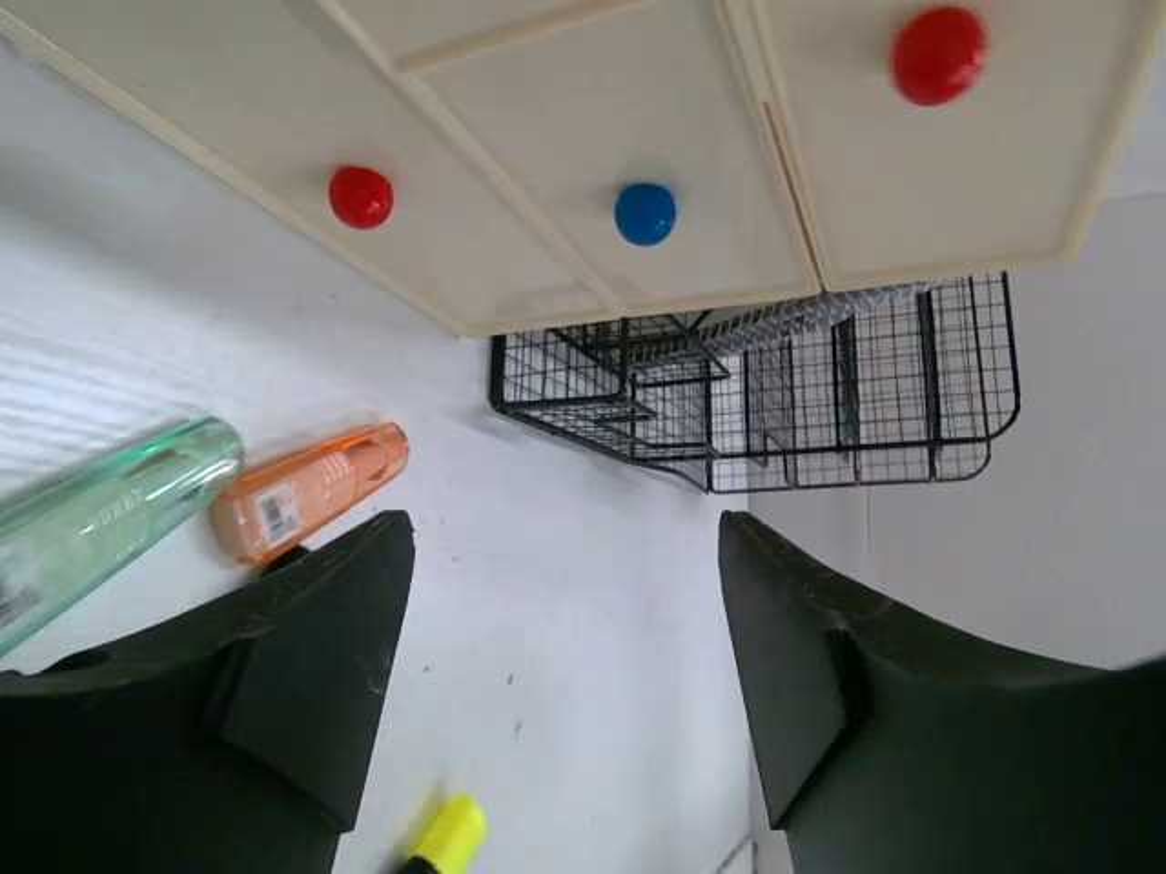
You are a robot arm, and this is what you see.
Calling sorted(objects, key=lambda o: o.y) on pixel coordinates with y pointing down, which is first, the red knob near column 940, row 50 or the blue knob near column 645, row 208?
the red knob
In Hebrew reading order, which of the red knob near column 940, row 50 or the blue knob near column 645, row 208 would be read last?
the blue knob
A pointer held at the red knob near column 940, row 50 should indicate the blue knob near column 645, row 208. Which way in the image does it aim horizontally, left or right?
left
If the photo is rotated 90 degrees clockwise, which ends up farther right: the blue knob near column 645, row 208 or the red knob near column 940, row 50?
the red knob
